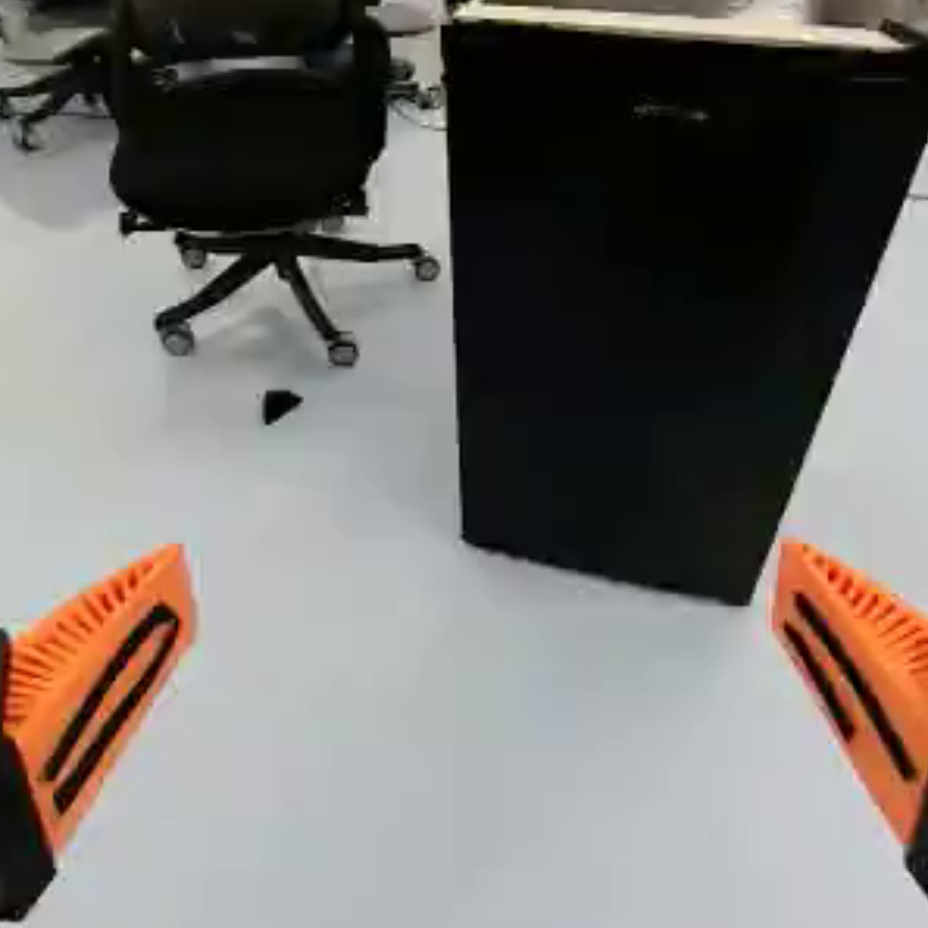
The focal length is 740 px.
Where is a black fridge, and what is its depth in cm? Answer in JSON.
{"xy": [654, 320], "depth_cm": 84.6}
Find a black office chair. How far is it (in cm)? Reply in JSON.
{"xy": [226, 60], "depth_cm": 144.7}
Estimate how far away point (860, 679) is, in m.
0.14
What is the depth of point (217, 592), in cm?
114.7
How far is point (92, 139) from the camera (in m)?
2.56
